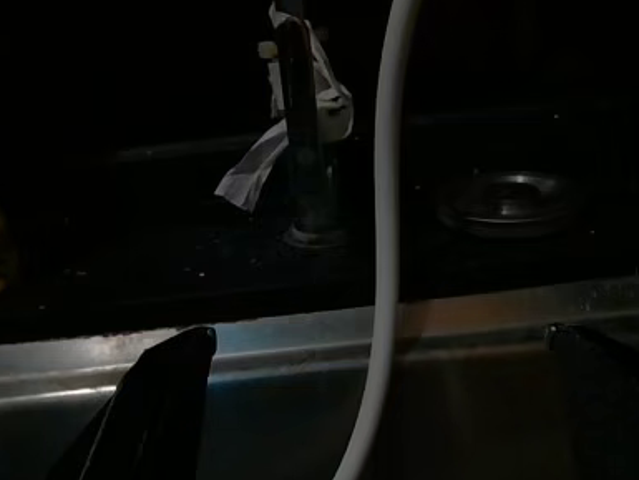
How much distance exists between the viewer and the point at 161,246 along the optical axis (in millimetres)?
383

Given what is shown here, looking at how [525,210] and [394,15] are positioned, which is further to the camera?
[525,210]

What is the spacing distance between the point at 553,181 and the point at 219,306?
7.60 inches

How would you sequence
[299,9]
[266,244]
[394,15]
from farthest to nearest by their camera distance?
[266,244], [299,9], [394,15]

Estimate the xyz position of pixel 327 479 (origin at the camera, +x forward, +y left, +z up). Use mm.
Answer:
(336, -4, -120)

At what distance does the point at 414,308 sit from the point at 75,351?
168mm

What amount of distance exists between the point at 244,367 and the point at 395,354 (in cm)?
7.2

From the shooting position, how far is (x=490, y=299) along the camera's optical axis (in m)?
0.325

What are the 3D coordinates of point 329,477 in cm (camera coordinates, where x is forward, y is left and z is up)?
(33.5, -0.5, -11.9)

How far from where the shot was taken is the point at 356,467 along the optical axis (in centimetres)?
31.2

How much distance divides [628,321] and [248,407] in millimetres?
186

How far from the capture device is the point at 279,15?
0.314 metres

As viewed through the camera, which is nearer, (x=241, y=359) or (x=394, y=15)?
(x=394, y=15)

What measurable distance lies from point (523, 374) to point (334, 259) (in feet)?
0.352

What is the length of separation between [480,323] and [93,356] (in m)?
0.189

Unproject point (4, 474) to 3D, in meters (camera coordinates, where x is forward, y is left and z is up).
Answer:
(0.326, 0.153, -0.114)

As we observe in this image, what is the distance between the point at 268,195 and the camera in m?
0.311

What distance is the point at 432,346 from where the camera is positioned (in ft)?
1.037

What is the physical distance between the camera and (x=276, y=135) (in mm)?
299

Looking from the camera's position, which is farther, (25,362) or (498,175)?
(498,175)

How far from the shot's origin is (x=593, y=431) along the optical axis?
0.304 ft

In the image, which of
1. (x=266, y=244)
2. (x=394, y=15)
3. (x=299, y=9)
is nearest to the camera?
(x=394, y=15)

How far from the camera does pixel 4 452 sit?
32.4cm
